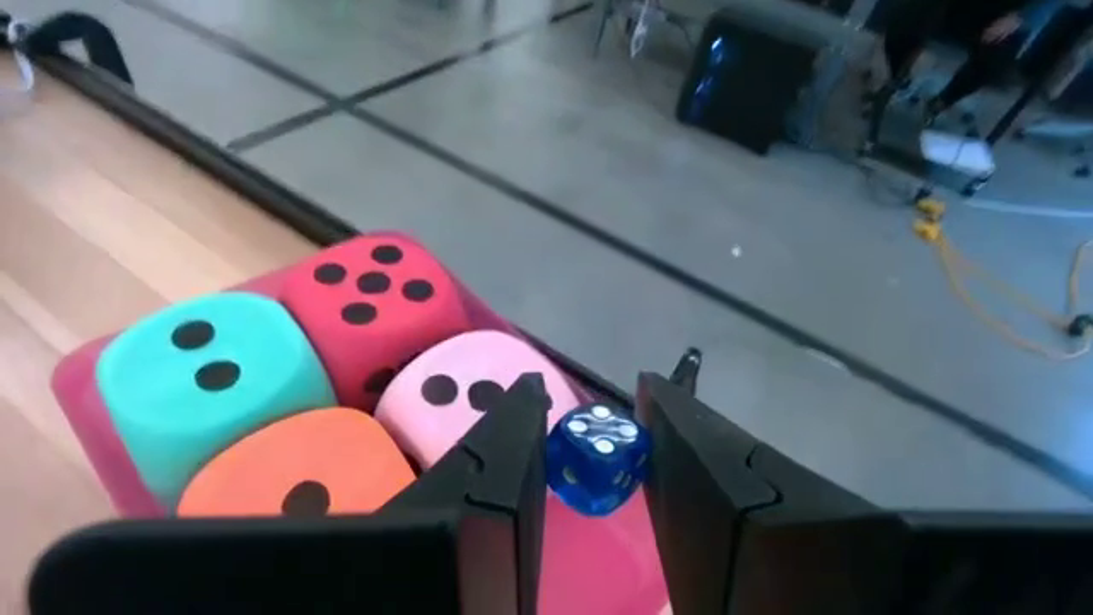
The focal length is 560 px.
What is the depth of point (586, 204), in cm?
197.6
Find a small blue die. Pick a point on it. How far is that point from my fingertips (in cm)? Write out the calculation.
Where the fingertips would meet: pixel (598, 400), depth ≈ 10.9 cm
Small blue die: pixel (598, 443), depth ≈ 9.0 cm
Forward = object depth - fingertip depth = 9.0 - 10.9 = -1.9 cm
Right of the fingertips ≈ -0.2 cm
Down from the fingertips ≈ 0.4 cm
Straight-line distance = sqrt(forward^2 + right^2 + down^2) = sqrt((-1.9)^2 + (-0.2)^2 + 0.4^2) = 2.0 cm
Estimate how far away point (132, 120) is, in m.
0.469
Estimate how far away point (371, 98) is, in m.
2.245
